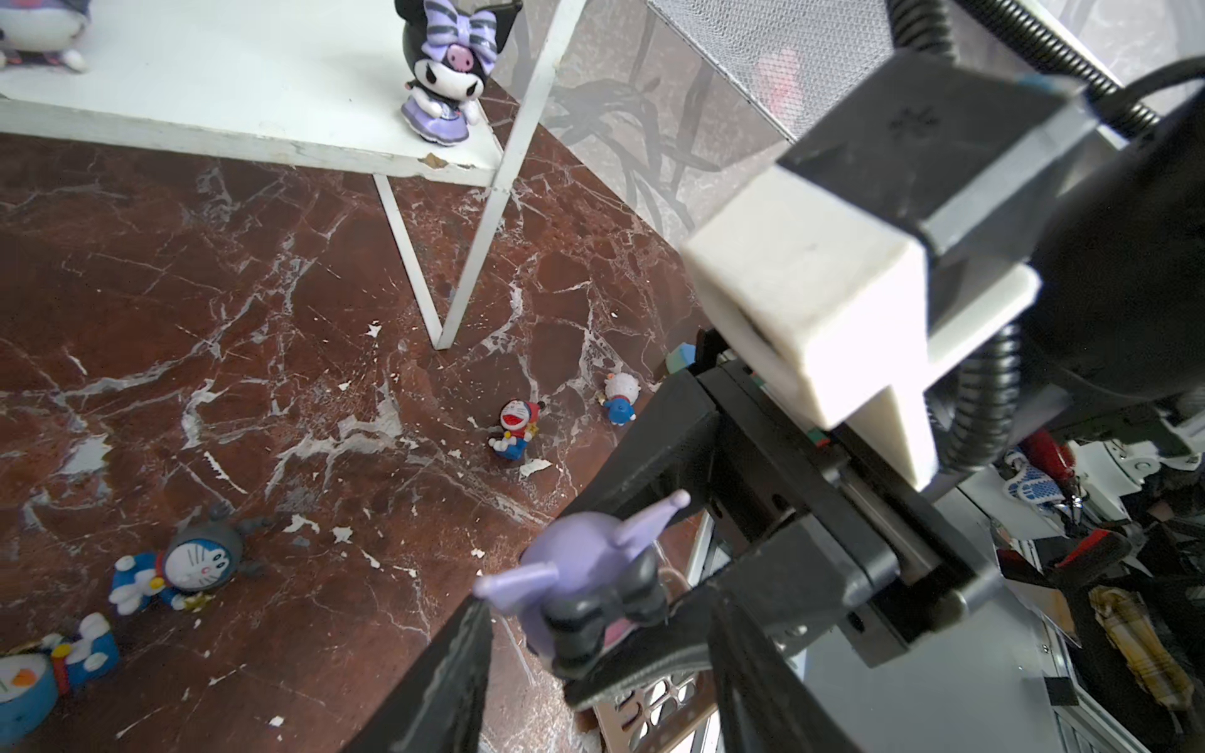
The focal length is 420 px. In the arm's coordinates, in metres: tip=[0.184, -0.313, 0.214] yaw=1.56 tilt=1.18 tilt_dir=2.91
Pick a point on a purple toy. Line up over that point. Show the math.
Purple toy: pixel (575, 560)
Spot straight below the gripper: (596, 619)
Error right in the image ≈ -0.003 m
Error up in the image ≈ 0.013 m
Image right, in the arm's axes = (cos(yaw), sin(yaw)) = (cos(1.56), sin(1.56)) = (0.011, 1.000)
Image up, in the arm's axes = (-sin(yaw), cos(yaw)) = (-1.000, 0.011)
Move = error right · image right + error up · image up = -0.003 · (0.011, 1.000) + 0.013 · (-1.000, 0.011) = (-0.013, -0.003) m
New position = tip + move = (0.184, -0.313) + (-0.013, -0.003) = (0.171, -0.316) m
Distance to move = √((-0.013)² + (-0.003)²) = 0.013 m
Lined up to begin with (within 0.02 m)? 0.013 < 0.02, so yes
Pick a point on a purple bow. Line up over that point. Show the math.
Purple bow: pixel (471, 32)
Spot straight below the gripper: (596, 619)
Error right in the image ≈ -0.069 m
Error up in the image ≈ 0.196 m
Image right, in the arm's axes = (cos(yaw), sin(yaw)) = (cos(1.56), sin(1.56)) = (0.011, 1.000)
Image up, in the arm's axes = (-sin(yaw), cos(yaw)) = (-1.000, 0.011)
Move = error right · image right + error up · image up = -0.069 · (0.011, 1.000) + 0.196 · (-1.000, 0.011) = (-0.197, -0.067) m
New position = tip + move = (0.184, -0.313) + (-0.197, -0.067) = (-0.013, -0.380) m
Distance to move = √((-0.197)² + (-0.067)²) = 0.208 m
Lined up to begin with (within 0.02 m)? 0.208 ≥ 0.02, so no
